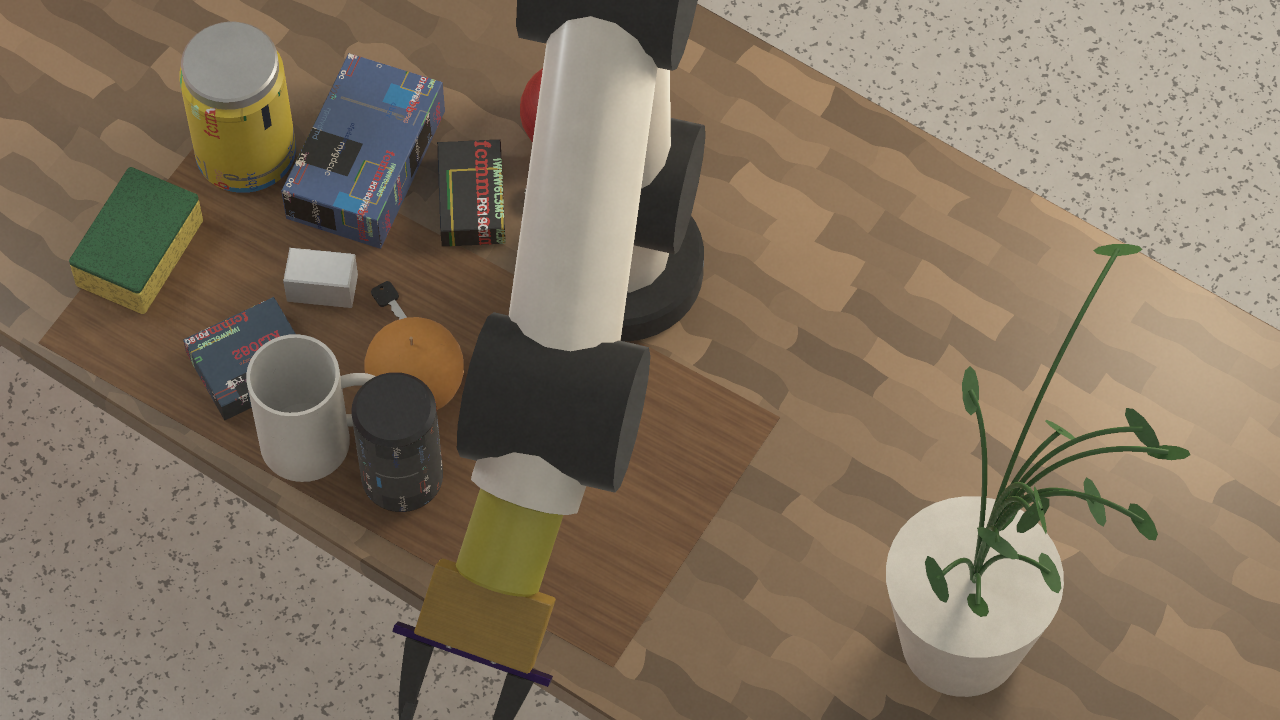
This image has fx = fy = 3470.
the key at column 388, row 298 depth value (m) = 2.88
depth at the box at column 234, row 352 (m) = 2.83
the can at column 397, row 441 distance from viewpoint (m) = 2.68
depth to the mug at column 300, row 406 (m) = 2.83
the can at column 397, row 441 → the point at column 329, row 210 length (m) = 0.28
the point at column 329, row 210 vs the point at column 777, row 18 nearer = point at column 329, row 210
